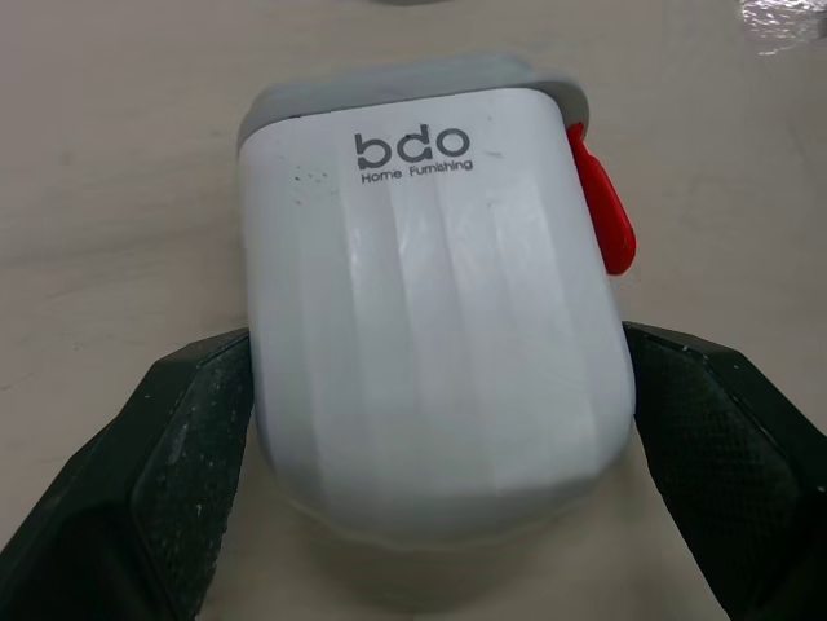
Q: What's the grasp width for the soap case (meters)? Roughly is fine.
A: 0.06 meters.
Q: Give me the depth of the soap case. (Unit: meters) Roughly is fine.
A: 0.08 meters.
